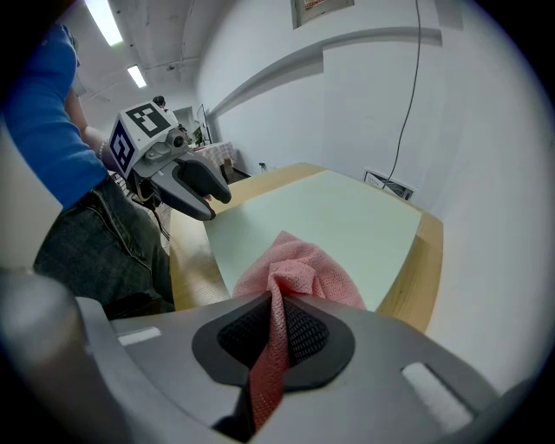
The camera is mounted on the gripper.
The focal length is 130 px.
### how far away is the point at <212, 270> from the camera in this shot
Depth: 0.201 m.

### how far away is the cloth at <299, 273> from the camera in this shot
Depth: 0.108 m.

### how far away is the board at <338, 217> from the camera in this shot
Depth: 0.181 m.

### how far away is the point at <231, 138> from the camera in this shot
Depth: 2.187 m.

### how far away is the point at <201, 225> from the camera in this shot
Depth: 0.299 m.

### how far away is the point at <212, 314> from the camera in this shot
Depth: 0.061 m.

